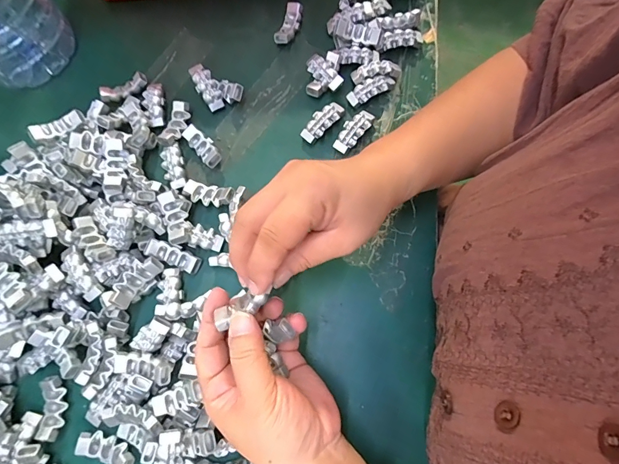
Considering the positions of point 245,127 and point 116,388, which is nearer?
point 116,388

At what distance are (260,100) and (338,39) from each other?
9.9 centimetres

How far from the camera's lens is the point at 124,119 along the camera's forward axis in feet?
1.210

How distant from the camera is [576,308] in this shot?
169 mm

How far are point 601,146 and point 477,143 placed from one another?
106 mm

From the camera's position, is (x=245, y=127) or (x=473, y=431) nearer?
(x=473, y=431)

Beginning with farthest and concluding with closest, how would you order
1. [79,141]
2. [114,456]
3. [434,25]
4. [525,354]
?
[434,25] → [79,141] → [114,456] → [525,354]

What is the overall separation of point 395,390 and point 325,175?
0.194 metres

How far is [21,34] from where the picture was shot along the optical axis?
1.262ft

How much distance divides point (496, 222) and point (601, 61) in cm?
11.3

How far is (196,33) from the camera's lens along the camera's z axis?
1.324ft

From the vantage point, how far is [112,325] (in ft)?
1.025

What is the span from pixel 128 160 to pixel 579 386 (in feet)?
1.185

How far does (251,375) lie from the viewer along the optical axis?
8.57 inches

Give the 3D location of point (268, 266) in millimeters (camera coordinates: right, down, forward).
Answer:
(-23, 20, 213)

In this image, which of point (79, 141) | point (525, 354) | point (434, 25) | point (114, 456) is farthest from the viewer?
point (434, 25)

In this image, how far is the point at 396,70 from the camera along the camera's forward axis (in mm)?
364

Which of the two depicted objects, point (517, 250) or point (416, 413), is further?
point (416, 413)

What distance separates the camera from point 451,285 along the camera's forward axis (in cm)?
23.8

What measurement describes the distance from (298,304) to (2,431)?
244 millimetres

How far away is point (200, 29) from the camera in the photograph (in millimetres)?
405

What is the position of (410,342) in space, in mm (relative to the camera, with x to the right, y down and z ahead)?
(84, 92, 307)

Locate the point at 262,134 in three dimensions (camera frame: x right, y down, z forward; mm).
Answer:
(-46, -97, 368)
